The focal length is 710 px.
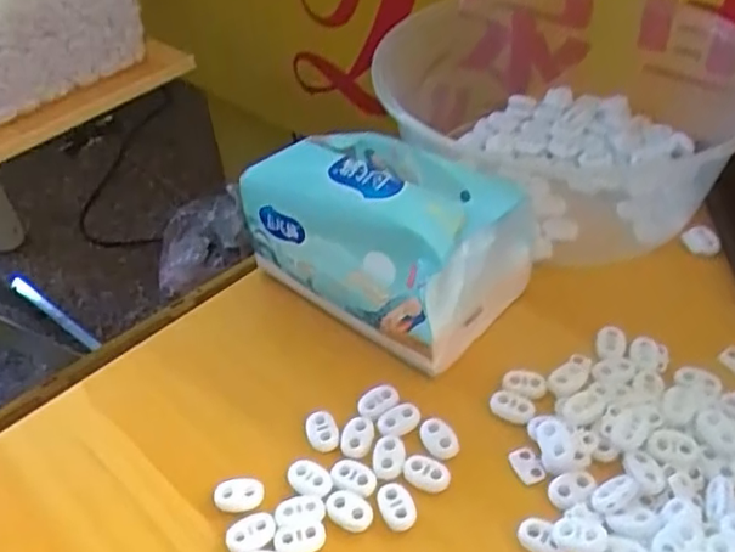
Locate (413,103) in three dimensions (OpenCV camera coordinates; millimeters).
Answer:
(49, -184, 762)

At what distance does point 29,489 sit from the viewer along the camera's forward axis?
35.2 centimetres

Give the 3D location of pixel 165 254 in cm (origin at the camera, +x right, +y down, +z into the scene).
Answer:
(-33.0, -3.5, 116.4)

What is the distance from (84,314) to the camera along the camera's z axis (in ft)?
3.973

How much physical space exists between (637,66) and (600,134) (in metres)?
0.110

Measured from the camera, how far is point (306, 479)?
1.087ft

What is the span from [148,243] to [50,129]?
715 millimetres

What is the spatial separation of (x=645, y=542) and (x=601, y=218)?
0.220 m

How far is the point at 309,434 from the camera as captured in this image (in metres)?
0.352

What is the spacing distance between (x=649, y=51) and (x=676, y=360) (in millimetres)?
301

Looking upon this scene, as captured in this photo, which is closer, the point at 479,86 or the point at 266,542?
the point at 266,542

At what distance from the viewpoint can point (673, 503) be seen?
30.5cm

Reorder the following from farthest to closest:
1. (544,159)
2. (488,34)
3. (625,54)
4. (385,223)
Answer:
(488,34) > (625,54) > (544,159) > (385,223)

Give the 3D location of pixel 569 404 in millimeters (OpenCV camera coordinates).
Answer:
(98, 62, 345)

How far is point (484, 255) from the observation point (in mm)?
363

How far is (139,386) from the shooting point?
1.237 ft

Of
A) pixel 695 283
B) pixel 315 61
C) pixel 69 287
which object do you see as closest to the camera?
pixel 695 283

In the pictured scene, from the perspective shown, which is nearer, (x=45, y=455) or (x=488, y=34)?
(x=45, y=455)

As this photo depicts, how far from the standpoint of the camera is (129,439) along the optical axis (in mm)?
361

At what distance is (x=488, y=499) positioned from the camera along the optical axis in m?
0.329

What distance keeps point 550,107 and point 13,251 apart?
116.2 cm

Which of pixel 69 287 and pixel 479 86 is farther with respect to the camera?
pixel 69 287

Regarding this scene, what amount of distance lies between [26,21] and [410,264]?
15.79 inches
